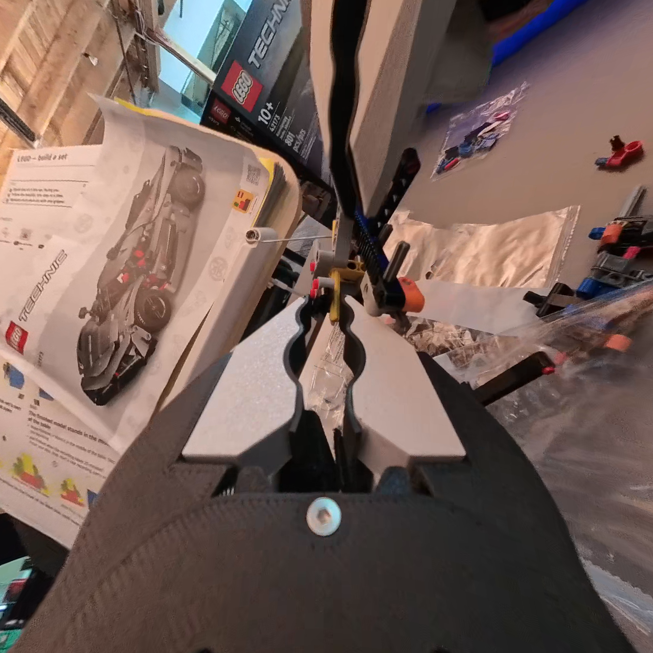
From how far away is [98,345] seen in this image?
23.8 cm

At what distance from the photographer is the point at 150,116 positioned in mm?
233

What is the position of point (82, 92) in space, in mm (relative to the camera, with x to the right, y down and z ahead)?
(-3837, -3681, 4307)

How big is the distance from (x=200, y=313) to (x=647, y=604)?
293 millimetres

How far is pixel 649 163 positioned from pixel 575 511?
219 mm

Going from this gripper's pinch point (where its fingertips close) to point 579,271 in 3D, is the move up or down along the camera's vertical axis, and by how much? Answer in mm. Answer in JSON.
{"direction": "up", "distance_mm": 22}

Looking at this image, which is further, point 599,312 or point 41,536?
point 41,536

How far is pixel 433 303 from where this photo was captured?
255 millimetres

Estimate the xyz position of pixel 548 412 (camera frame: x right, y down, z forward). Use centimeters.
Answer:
(13.7, 5.3, 16.9)

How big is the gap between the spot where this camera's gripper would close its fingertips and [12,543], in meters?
2.171

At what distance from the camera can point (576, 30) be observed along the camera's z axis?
25.8 centimetres

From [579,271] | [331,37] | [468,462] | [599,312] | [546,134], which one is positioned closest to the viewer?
[468,462]

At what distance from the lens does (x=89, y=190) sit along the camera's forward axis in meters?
0.270

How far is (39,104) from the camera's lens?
3769 mm

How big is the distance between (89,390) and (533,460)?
0.340 meters

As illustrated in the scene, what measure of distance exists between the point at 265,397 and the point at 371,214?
8.4cm

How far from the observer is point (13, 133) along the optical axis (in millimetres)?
3595

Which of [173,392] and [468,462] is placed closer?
[468,462]

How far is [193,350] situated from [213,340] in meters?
0.017

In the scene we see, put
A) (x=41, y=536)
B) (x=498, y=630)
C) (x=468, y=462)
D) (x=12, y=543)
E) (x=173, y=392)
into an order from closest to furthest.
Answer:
(x=498, y=630), (x=468, y=462), (x=173, y=392), (x=41, y=536), (x=12, y=543)

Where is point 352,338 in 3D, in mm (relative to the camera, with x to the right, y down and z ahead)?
(10, 4, 102)

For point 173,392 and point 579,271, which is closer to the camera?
point 579,271

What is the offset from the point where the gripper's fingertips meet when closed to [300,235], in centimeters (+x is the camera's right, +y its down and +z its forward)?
(-6.2, -19.7, 48.8)

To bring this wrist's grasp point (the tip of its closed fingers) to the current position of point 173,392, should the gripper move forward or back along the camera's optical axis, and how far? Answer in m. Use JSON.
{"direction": "forward", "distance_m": 0.069}

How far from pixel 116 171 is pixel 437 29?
0.302 m

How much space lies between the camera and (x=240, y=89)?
1.109ft

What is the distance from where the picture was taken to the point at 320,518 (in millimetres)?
52
